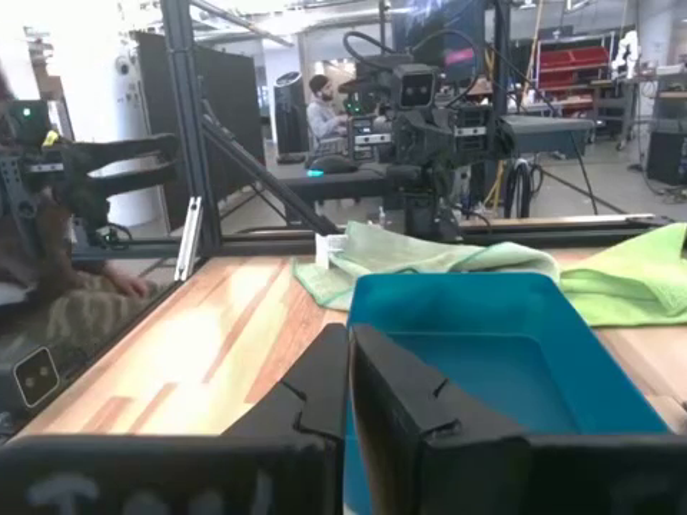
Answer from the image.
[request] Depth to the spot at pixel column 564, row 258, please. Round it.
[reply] 69cm
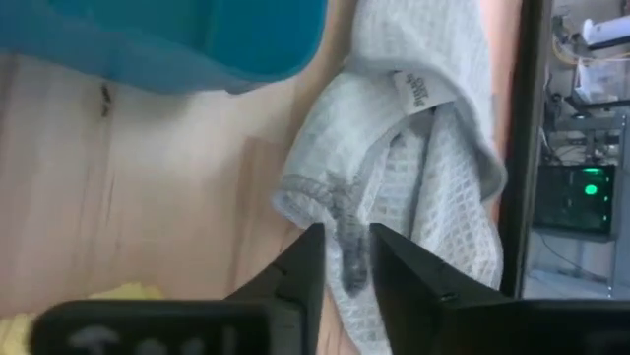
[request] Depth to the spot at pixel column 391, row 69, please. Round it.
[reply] 16cm
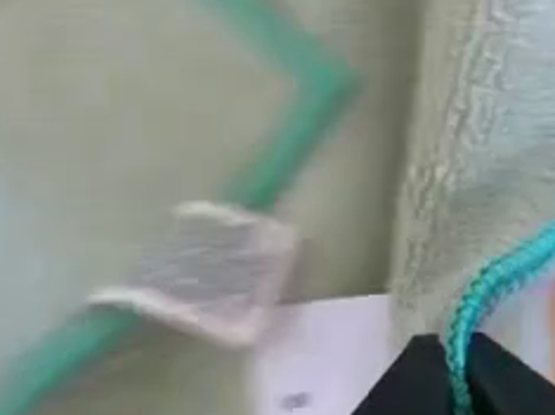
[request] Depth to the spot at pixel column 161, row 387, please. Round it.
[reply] 17cm
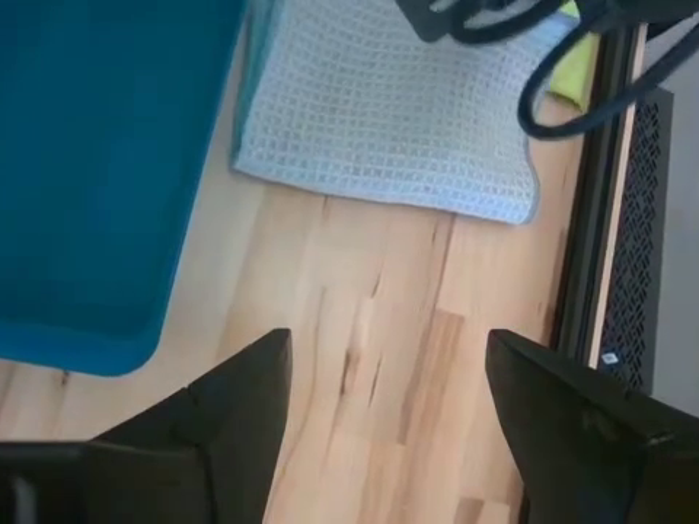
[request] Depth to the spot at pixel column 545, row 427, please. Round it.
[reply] 8cm
